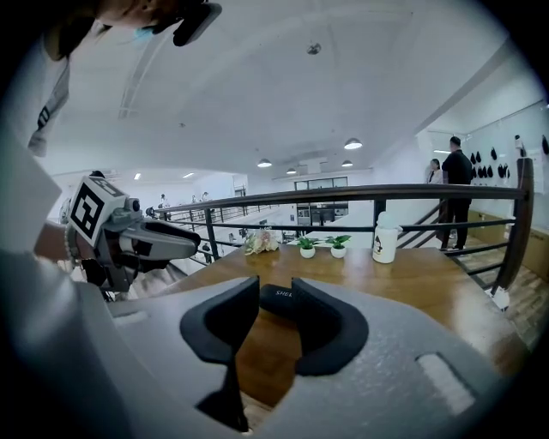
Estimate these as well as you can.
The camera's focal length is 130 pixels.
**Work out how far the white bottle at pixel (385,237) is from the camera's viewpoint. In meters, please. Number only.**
0.360

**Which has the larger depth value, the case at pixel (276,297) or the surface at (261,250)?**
surface at (261,250)

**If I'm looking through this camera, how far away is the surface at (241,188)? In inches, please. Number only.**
212.9

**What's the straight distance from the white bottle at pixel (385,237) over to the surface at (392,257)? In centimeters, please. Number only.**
8.5

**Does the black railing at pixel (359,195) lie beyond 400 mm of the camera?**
yes

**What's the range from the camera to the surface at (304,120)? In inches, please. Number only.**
127.2

